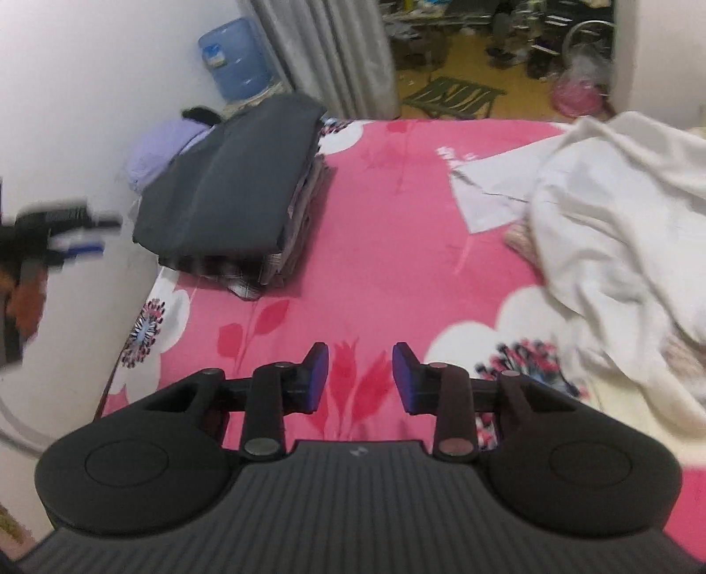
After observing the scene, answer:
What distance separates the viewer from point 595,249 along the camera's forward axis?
0.29 m

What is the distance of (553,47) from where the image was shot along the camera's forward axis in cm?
132.0

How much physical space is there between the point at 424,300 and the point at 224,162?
0.34 m

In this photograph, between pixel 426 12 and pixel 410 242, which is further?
pixel 426 12

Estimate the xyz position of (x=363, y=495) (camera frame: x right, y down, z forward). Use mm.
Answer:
(1, 36, 43)

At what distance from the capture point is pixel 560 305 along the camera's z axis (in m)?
0.34

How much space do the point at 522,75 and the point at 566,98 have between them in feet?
1.66

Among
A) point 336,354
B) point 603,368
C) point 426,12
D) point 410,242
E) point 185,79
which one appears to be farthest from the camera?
point 426,12

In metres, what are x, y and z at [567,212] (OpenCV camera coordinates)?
(0.247, -0.070, 0.329)

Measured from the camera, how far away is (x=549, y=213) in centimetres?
33.9

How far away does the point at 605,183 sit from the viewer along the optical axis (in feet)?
1.01

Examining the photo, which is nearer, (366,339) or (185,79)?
(366,339)

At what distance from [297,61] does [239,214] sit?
4.307ft

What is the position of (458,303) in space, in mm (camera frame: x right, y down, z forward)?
(117, 39, 374)

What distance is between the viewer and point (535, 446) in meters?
0.05

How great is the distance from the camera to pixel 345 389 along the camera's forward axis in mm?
348

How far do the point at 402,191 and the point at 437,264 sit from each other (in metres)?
0.15

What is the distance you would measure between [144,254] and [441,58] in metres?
2.22

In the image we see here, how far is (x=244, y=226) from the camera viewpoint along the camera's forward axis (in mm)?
371

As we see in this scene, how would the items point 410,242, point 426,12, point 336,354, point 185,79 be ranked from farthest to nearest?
point 426,12 → point 185,79 → point 410,242 → point 336,354

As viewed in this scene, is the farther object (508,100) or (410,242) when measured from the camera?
(508,100)

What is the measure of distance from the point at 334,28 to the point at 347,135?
0.95 m

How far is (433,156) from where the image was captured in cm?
52.5
